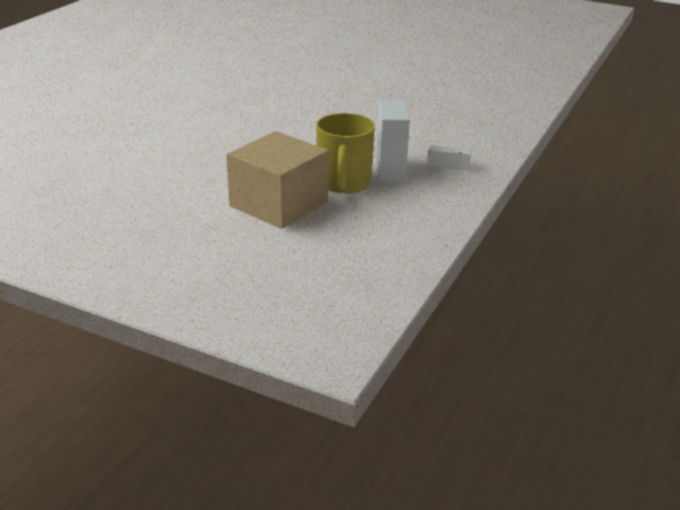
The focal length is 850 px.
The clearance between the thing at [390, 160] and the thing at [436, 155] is 31 mm.
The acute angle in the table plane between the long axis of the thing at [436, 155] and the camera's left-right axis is 10 degrees.
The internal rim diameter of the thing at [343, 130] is 68 mm.
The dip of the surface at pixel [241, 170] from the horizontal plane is 90 degrees.
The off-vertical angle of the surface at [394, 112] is 90 degrees.
